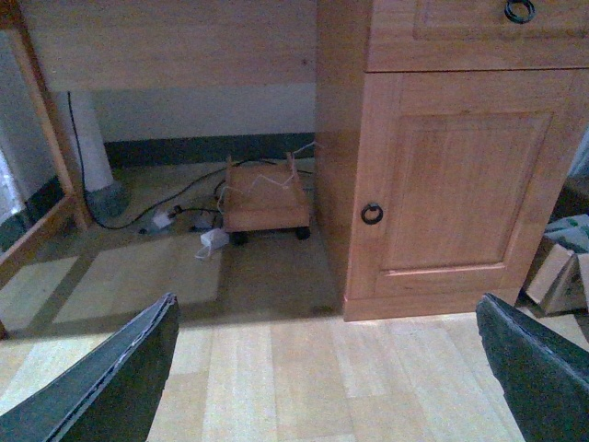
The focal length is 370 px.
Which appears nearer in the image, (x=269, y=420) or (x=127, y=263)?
(x=269, y=420)

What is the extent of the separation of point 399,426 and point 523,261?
433 millimetres

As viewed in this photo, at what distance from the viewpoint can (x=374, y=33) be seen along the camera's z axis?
54.6 centimetres

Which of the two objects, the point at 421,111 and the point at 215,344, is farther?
the point at 215,344

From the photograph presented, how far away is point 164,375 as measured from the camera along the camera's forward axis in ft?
0.298

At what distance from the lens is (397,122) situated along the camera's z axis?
0.618 meters

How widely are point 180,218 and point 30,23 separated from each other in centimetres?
66.5

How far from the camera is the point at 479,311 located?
0.102 metres

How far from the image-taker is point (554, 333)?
0.268 ft

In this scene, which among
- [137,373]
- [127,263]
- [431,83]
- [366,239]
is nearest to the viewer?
[137,373]

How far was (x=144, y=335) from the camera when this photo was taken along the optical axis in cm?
8.1

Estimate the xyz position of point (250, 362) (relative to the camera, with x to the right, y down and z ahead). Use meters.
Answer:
(-0.090, 0.279, 0.745)

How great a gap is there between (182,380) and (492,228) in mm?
683

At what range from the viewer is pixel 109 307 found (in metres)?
0.899

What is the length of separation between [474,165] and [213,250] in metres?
0.738

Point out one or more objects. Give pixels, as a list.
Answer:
- low wheeled wooden stand (264, 203)

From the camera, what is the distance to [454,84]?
588mm

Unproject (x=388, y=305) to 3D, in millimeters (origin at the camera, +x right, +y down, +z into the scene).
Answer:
(204, 174, 796)
